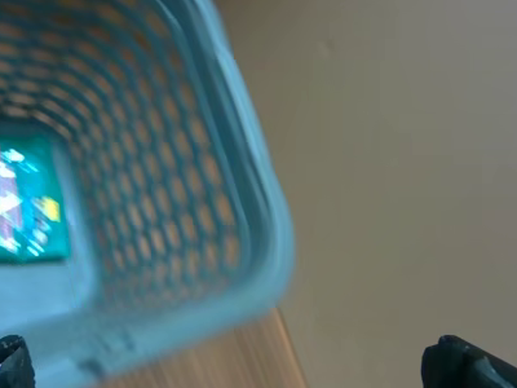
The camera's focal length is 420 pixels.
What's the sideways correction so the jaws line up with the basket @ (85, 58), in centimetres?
Left: 14.5 cm.
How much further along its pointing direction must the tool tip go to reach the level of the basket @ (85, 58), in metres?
0.359 m.
